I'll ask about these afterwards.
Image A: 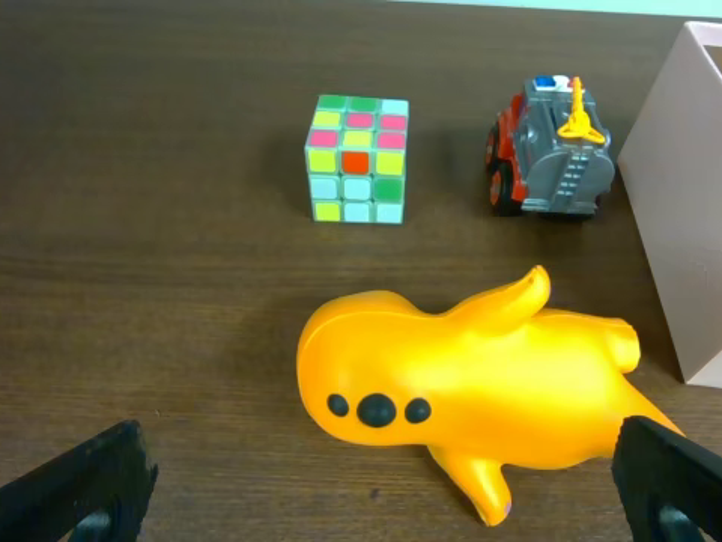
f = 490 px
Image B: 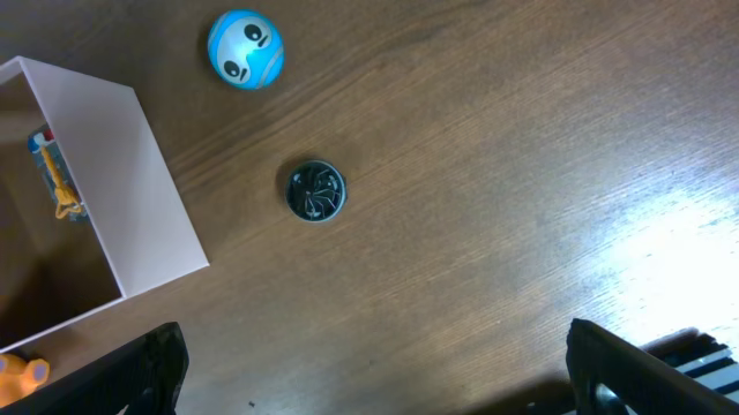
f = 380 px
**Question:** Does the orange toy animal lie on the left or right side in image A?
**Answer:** right

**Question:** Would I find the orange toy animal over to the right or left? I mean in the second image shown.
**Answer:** left

